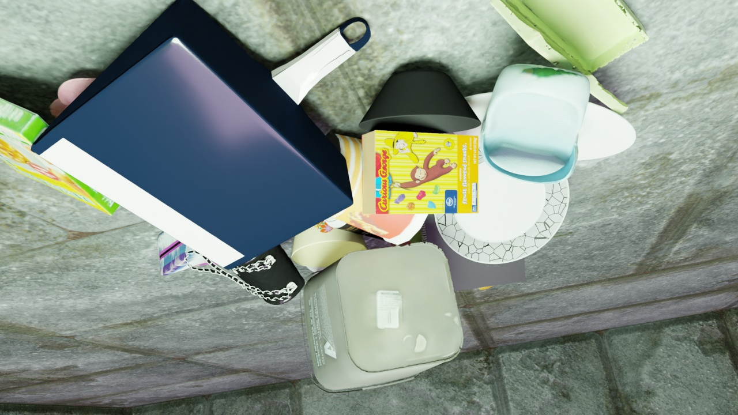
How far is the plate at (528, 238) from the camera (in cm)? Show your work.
Edge pixels: (439, 233), (569, 198)
Real size ≈ 19.1 cm
Size in the image = √((569 − 439)² + (233 − 198)²) = 135 px
Focal length ≈ 530 px
Depth = focal length × real size / size in the image = 530 × 19.1 / 135 = 75.0 cm
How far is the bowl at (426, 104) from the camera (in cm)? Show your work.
Edge pixels: (359, 123), (480, 124)
Real size ≈ 12.3 cm
Size in the image = √((480 − 359)² + (124 − 123)²) = 121 px
Depth = focal length × real size / size in the image = 530 × 12.3 / 121 = 53.9 cm
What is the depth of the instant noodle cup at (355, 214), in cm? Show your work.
Edge pixels: (327, 135), (415, 234)
Real size ≈ 16.4 cm
Size in the image = √((415 − 327)² + (234 − 135)²) = 132 px
Depth = focal length × real size / size in the image = 530 × 16.4 / 132 = 65.8 cm
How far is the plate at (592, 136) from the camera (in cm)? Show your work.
Edge pixels: (469, 105), (634, 142)
Real size ≈ 19.3 cm
Size in the image = √((634 − 469)² + (142 − 105)²) = 169 px
Depth = focal length × real size / size in the image = 530 × 19.3 / 169 = 60.5 cm
